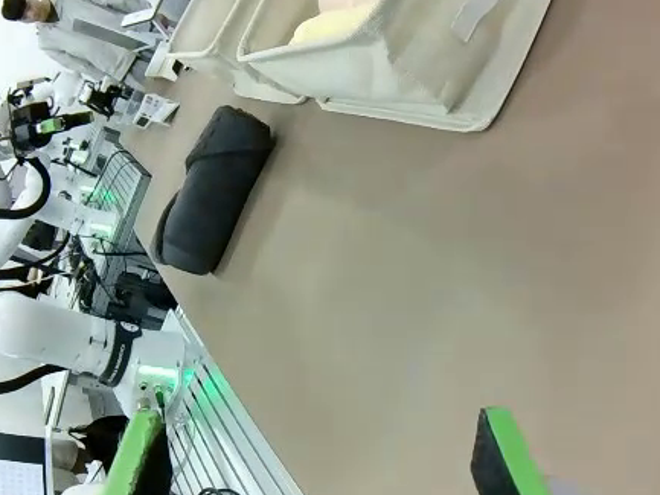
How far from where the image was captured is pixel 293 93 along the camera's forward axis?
64.8cm

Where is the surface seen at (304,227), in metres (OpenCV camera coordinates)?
(-0.026, -0.020, 0.556)

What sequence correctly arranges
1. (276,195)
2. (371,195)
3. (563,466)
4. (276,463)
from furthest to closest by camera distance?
(276,463)
(276,195)
(371,195)
(563,466)

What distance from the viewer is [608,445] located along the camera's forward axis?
0.246 meters

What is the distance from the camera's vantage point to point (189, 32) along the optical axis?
2.638 ft

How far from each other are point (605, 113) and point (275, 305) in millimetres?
362

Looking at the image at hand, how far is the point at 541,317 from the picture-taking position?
0.307 metres

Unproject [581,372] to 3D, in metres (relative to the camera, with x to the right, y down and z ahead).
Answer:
(0.137, 0.067, 0.274)

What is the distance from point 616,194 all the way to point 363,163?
0.852 feet

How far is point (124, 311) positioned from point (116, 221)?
367 millimetres

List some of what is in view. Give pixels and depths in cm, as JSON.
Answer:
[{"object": "baskets", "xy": [441, 44], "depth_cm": 35.4}, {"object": "dark grey towel", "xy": [214, 191], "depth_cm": 65.3}]

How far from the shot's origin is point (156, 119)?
2095 millimetres

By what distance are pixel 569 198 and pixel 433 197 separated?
12.1 centimetres

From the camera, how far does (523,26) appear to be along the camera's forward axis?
0.376 metres

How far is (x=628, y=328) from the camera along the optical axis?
10.24 inches

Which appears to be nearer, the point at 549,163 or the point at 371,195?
the point at 549,163

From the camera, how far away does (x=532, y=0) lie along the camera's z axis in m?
0.375

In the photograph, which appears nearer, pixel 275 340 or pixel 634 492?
pixel 634 492
